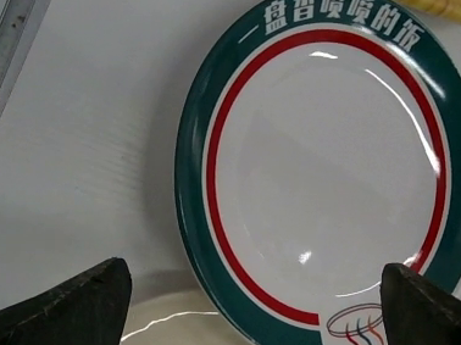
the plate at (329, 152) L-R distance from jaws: Right: 3.7 cm.
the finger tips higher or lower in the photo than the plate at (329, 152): Lower.
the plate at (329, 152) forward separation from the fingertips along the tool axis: 11.2 cm.
